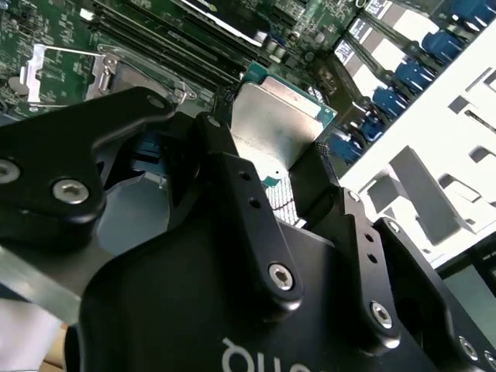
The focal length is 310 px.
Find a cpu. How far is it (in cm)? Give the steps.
Pixel: (275, 124)
Opposite edges: (232, 105), (304, 148)
Size in the image = √((304 - 232)² + (148 - 105)²) = 84 px
True size ≈ 4.2 cm
Depth = focal length × true size / size in the image = 310 × 4.2 / 84 = 15.5 cm
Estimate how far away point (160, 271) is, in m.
0.064
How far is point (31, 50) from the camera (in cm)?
29.8
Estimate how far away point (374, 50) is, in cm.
29.9
